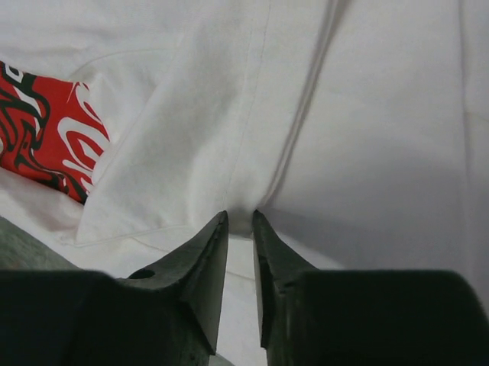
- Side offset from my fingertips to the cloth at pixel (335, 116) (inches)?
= right: 1.4
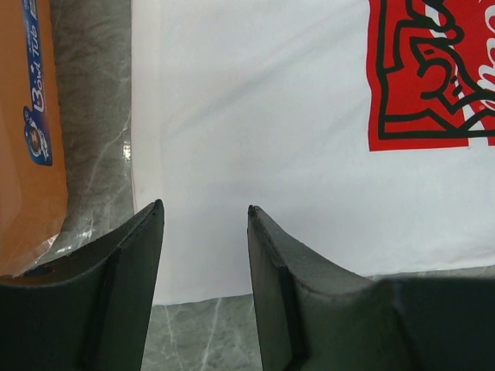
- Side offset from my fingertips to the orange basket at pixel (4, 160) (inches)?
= left: 4.1
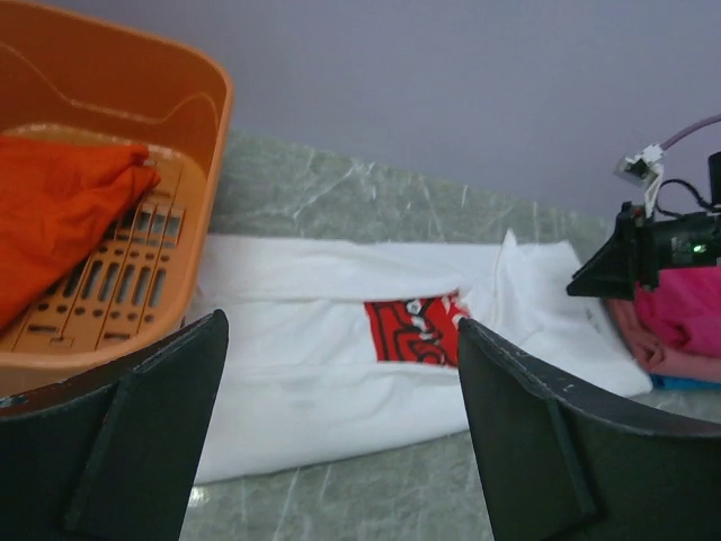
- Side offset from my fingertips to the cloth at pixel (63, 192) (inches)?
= left: 11.9
